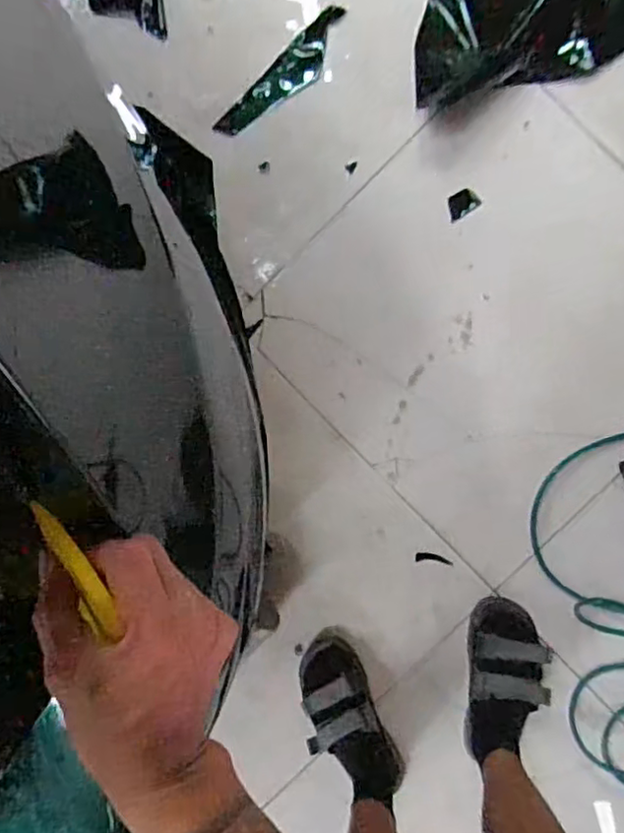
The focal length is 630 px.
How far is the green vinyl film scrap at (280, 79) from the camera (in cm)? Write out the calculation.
Endpoints: (345, 9), (227, 136)
Actual size ≈ 27.5 cm
Apparent size = √((345 − 227)² + (136 − 9)²) = 173 px
Depth = focal length × actual size ÷ apparent size = 630 × 27.5 ÷ 173 = 100.1 cm
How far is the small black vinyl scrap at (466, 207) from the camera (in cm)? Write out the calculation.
Endpoints: (449, 217), (480, 199)
Actual size ≈ 5.6 cm
Apparent size = √((480 − 449)² + (217 − 199)²) = 36 px
Depth = focal length × actual size ÷ apparent size = 630 × 5.6 ÷ 36 = 98.0 cm
